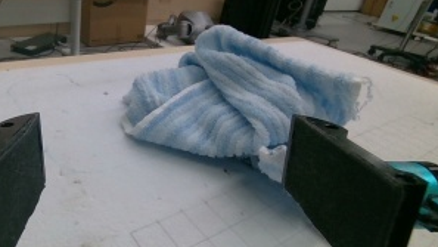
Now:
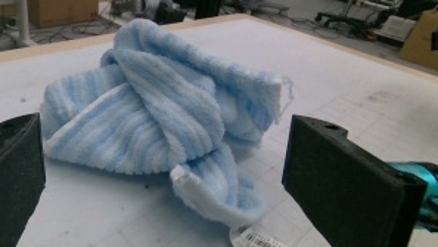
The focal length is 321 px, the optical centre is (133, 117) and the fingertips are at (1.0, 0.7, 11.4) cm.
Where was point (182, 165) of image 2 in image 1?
[266, 147]
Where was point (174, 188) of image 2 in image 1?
[260, 165]
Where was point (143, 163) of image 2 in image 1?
[227, 146]
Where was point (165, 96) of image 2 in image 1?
[247, 91]
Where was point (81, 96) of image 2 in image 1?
[165, 89]
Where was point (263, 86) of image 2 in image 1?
[343, 84]
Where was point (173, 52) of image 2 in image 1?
[254, 53]
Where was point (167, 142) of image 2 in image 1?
[252, 127]
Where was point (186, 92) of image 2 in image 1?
[268, 87]
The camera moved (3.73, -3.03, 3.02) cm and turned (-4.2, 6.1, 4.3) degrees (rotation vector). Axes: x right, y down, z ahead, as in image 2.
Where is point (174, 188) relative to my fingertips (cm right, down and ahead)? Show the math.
Match in image 1: (260, 165)
Lens distortion: small
Corrected for the turn = (260, 165) rotated by (4.2, -6.1, -4.3) degrees = (223, 132)
Disparity in y = 132 - 188 = -56 px
Pixels from centre = 132 - 117 = 15 px
Depth = (focal length × move down - pixels from centre × move ahead) / disparity = (321 × (-3.03) - 15 × 3.02) / (-56) = (-972.63 - 45.3) / (-56) = -1017.93 / (-56) = 18.2 cm
Right of the camera = (x - centre x) × depth / focal length = (174 - 133) × 18.2 / 321 = 2.3 cm
Down from the camera = (y - centre y) × depth / focal length = (188 - 117) × 18.2 / 321 = 4.0 cm
From the fingertips = (right, down, depth) - fingertips = (2.3, 4.0, 18.2) - (1.0, 0.7, 11.4) = (1.3, 3.3, 6.8) cm
Is that point where the fingertips would close? no
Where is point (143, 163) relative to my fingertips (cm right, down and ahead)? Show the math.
Match in image 1: (227, 146)
Lens distortion: small
Corrected for the turn = (227, 146) rotated by (4.2, -6.1, -4.3) degrees = (192, 116)
Disparity in x = 192 - 143 = 49 px
Pixels from centre = 192 - 133 = 59 px
Depth = (focal length × move right - pixels from centre × move ahead) / disparity = (321 × 3.73 - 59 × 3.02) / 49 = (1197.33 - 178.18) / 49 = 1019.15 / 49 = 20.8 cm
Right of the camera = (x - centre x) × depth / focal length = (143 - 133) × 20.8 / 321 = 0.6 cm
Down from the camera = (y - centre y) × depth / focal length = (163 - 117) × 20.8 / 321 = 3.0 cm
From the fingertips = (right, down, depth) - fingertips = (0.6, 3.0, 20.8) - (1.0, 0.7, 11.4) = (-0.4, 2.3, 9.4) cm
Is that point where the fingertips would close? no
